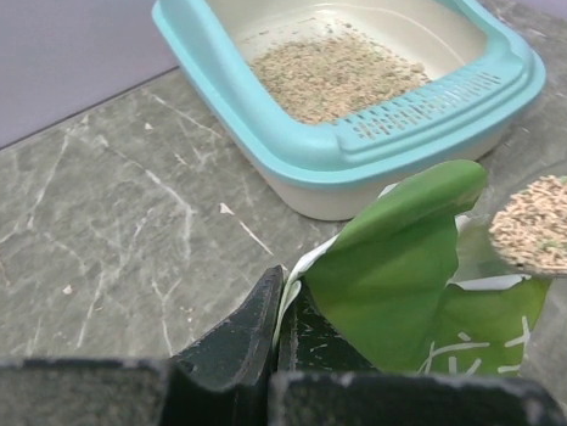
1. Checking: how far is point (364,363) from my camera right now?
7.9cm
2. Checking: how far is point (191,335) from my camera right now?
43.2cm
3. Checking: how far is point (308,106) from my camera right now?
61.3cm
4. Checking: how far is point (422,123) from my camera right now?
42.3cm
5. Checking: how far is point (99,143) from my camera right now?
63.2cm
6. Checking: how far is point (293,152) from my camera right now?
41.9cm
